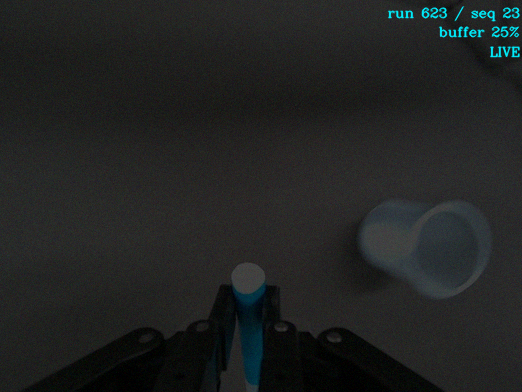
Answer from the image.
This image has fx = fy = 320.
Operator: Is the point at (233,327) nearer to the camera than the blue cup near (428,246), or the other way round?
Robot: the point at (233,327)
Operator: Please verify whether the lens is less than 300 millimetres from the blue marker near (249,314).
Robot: yes
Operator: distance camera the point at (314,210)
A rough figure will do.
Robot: 366 millimetres
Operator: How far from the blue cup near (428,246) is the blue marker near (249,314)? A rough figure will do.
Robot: 301 millimetres
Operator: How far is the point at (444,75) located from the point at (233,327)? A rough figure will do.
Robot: 410 millimetres
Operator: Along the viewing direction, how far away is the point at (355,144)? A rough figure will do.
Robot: 375 millimetres
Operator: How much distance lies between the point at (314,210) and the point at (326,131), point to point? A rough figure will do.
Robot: 93 millimetres
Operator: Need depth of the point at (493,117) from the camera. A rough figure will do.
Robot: 419 millimetres
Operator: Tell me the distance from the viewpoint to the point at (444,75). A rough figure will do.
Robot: 399 millimetres
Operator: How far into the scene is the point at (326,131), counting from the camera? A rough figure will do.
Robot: 366 millimetres
